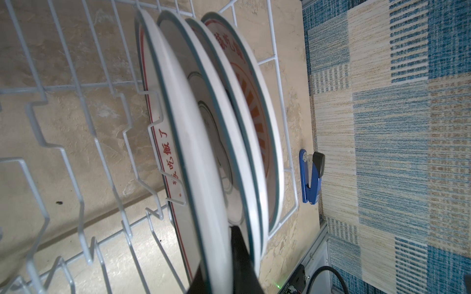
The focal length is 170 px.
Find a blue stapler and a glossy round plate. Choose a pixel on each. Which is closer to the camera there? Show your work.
Blue stapler: pixel (311, 162), depth ≈ 47.6 cm
Glossy round plate: pixel (180, 135), depth ≈ 6.0 cm
Compare the depths: 6.0 < 47.6
Closer to the camera: glossy round plate
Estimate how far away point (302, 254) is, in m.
0.509
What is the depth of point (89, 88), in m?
0.180
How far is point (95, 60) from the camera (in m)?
0.183
